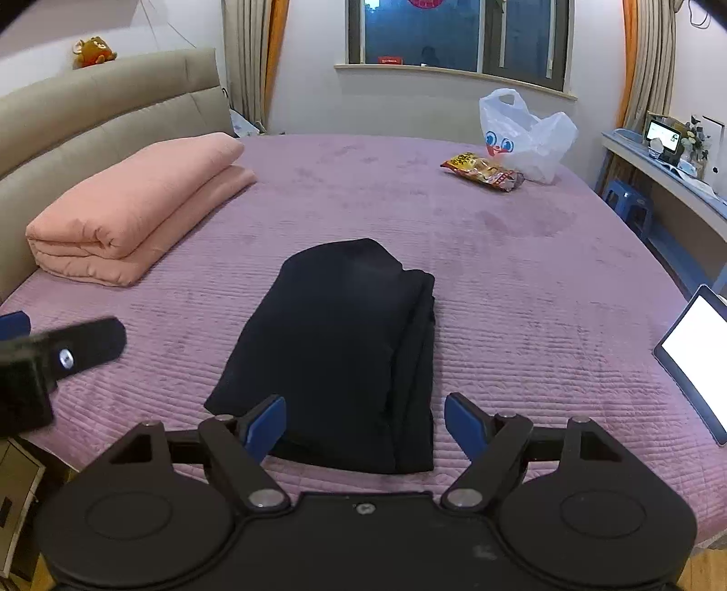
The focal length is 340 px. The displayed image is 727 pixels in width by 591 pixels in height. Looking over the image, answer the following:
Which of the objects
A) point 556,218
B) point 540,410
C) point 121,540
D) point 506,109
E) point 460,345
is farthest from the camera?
point 506,109

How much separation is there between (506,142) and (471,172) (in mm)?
347

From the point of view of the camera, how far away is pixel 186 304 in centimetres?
55.4

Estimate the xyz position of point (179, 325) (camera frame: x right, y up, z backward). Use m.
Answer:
(-0.321, -0.013, -0.515)

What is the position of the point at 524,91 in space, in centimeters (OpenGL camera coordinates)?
(104.2, 149.0, -167.0)

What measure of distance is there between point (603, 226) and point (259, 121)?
214.9cm

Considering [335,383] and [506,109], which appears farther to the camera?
[506,109]

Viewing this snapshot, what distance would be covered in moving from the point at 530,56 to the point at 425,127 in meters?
0.962

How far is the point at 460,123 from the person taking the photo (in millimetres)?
1885

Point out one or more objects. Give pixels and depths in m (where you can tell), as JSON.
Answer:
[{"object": "beige headboard", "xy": [104, 109]}, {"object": "purple bedspread", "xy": [522, 296], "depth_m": 0.567}]

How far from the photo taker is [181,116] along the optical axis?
47.45 inches

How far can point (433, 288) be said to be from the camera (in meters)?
0.553

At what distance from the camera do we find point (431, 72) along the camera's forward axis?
67.43 inches

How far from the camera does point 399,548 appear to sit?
44 mm

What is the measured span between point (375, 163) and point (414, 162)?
15.0 centimetres

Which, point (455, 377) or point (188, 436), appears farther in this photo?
point (455, 377)

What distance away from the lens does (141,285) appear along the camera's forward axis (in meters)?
0.601

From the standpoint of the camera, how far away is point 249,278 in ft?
2.003
